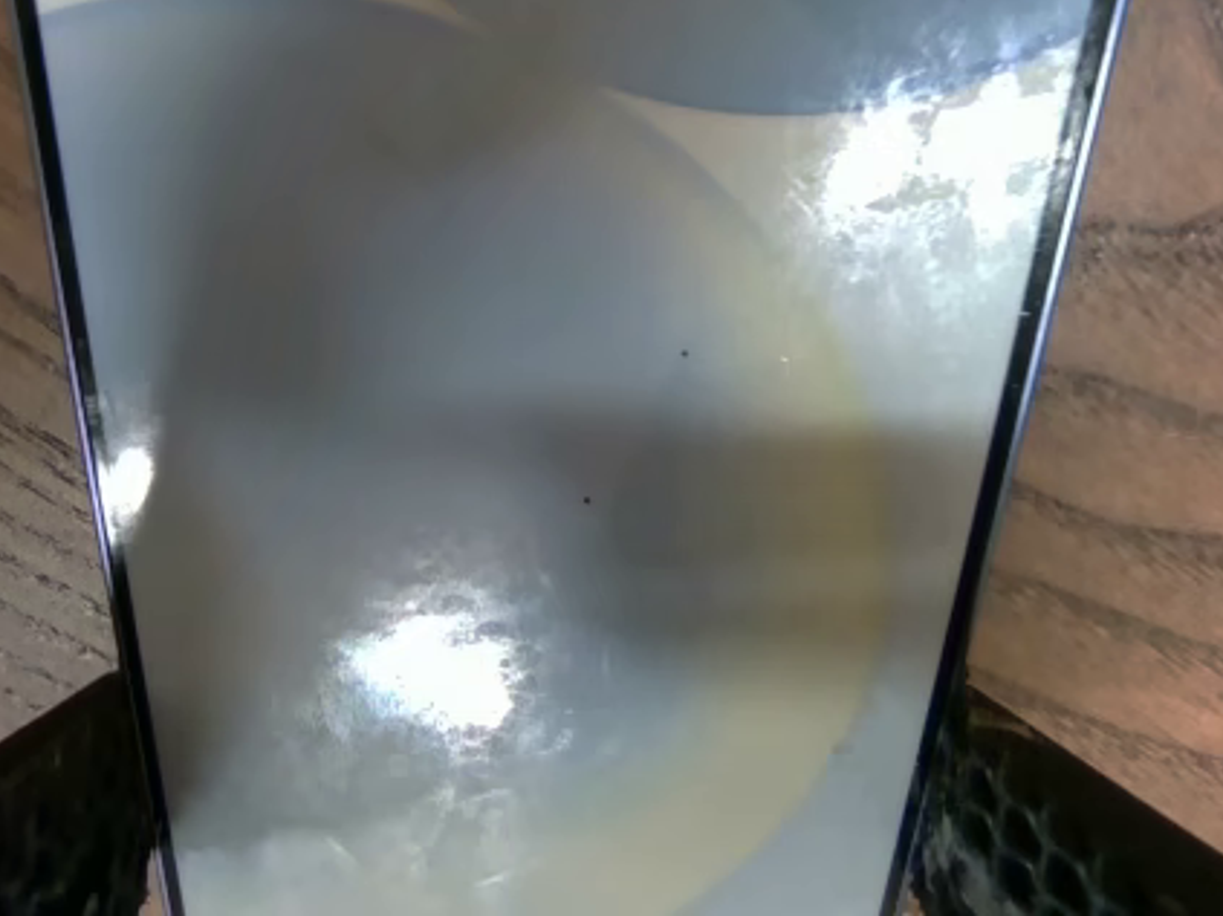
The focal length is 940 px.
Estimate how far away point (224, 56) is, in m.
0.07
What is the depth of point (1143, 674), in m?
0.10
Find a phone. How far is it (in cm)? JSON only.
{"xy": [565, 166], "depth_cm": 7.4}
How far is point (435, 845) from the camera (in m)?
0.10
